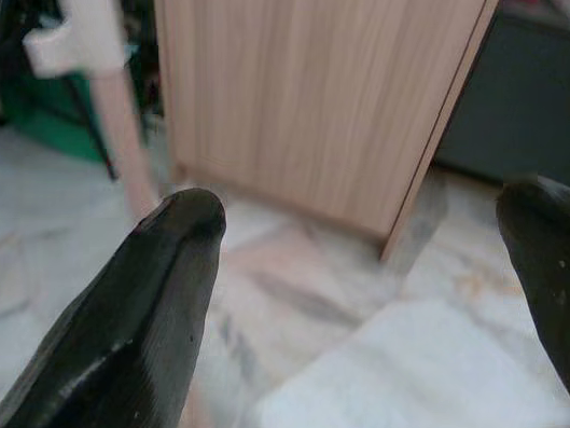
Prompt: Range to pixel x=190, y=180? [centimetres] Digits only.
Response: 112.5

Prompt: Would you say pixel x=393, y=235 or pixel x=436, y=24 is farther from the camera?
Response: pixel x=393, y=235

Prompt: For this image, is pixel x=332, y=262 less than 70 cm away from the camera?
Response: no

Prompt: Which object lies further away from the lens, pixel x=223, y=41 or pixel x=356, y=222?
Response: pixel x=356, y=222

Prompt: What's the distance to pixel x=281, y=230 from the camera position? [centimetres] Digits only.
Response: 105.8

